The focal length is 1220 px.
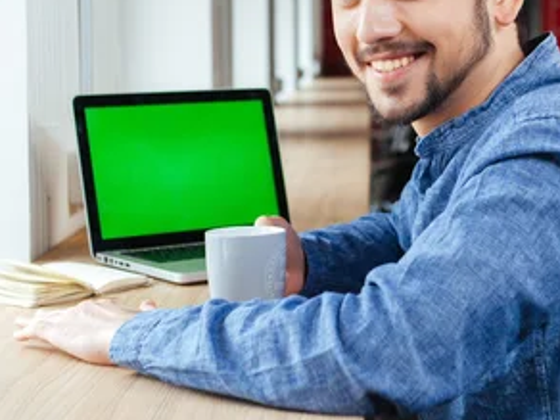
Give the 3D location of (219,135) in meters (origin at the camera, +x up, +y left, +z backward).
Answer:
(0.14, 0.11, -2.27)

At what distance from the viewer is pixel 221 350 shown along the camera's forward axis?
125 cm

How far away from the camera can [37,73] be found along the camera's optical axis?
6.75ft

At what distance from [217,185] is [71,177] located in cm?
32

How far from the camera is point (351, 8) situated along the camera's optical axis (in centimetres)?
147

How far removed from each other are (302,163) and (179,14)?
2.01 ft

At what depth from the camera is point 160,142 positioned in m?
2.19

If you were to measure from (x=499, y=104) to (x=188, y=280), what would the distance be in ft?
2.38

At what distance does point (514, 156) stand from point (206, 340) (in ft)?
1.21

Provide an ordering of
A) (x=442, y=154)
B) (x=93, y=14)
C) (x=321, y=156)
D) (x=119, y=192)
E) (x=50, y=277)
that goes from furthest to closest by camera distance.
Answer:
1. (x=321, y=156)
2. (x=93, y=14)
3. (x=119, y=192)
4. (x=50, y=277)
5. (x=442, y=154)

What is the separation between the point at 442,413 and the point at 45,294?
0.69 m

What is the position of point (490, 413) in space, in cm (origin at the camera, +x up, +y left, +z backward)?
(-21, -22, -127)

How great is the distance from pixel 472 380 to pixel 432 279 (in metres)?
0.11

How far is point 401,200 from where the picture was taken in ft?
5.72

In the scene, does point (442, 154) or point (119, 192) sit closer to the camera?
point (442, 154)

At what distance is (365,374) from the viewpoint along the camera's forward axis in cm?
113

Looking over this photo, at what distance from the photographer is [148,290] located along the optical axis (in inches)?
75.1

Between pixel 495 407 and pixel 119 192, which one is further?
pixel 119 192

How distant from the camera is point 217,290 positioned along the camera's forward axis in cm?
157

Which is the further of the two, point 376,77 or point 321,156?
point 321,156

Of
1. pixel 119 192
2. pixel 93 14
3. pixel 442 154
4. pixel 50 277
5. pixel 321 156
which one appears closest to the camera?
pixel 442 154

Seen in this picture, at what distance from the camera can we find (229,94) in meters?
2.31

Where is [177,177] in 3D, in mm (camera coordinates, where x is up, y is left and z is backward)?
(59, 185, -2213)
